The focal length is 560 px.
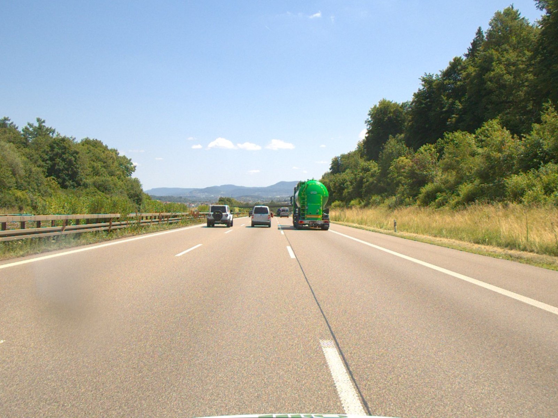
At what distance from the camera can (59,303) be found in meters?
8.67

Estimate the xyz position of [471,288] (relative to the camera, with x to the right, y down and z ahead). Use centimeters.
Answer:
(380, 150, 1118)

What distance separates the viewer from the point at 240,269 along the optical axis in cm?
1376

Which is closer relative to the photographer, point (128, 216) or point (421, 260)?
point (421, 260)

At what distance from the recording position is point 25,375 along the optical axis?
4958 mm

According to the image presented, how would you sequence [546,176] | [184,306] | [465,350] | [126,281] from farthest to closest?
[546,176], [126,281], [184,306], [465,350]

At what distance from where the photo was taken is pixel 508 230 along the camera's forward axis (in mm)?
24825

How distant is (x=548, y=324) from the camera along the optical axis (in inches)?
304

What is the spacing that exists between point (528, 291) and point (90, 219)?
66.7ft

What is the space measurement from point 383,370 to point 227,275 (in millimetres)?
7662

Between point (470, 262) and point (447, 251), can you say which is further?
point (447, 251)

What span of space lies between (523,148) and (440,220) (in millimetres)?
6536

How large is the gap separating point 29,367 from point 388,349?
11.9ft

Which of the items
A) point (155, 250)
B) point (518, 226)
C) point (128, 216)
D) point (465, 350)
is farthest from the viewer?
point (128, 216)

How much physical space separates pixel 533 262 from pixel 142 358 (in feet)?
48.2

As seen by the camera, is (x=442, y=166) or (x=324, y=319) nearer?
(x=324, y=319)

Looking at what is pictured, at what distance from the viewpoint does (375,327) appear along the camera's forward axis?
7.20m

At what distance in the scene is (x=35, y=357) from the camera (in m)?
5.58

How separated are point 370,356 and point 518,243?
19.8m

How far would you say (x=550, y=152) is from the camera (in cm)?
3391

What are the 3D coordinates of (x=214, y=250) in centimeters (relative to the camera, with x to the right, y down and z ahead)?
(-226, 138, 1970)

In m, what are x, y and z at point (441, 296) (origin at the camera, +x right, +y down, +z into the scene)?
(2.87, 1.47, 9.97)

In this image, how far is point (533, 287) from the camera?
11282mm
